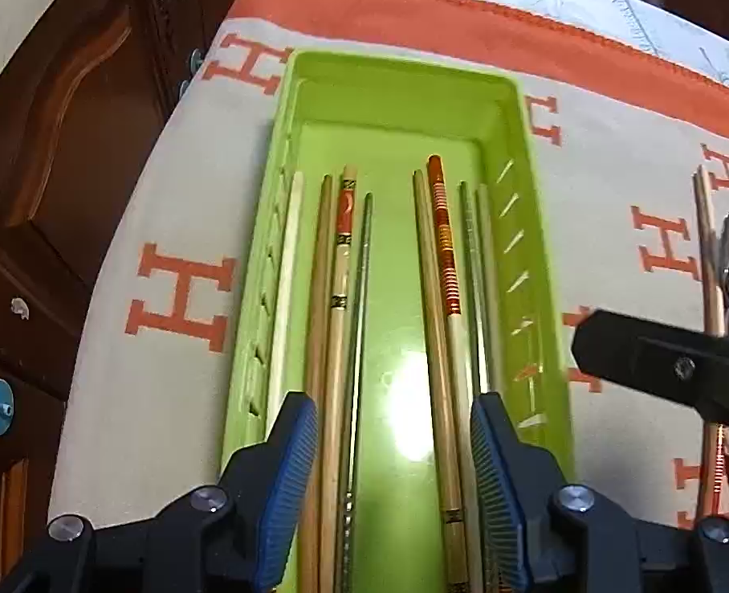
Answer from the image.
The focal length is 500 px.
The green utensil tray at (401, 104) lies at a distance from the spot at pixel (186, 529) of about 9.1 inches.
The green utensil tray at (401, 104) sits 9.7 inches from the camera.
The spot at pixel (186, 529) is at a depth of 2.8 inches.
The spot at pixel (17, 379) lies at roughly 10.6 inches from the camera.
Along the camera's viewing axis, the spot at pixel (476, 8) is 12.8 inches out.
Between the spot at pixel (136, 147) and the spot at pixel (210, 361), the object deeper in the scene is the spot at pixel (136, 147).
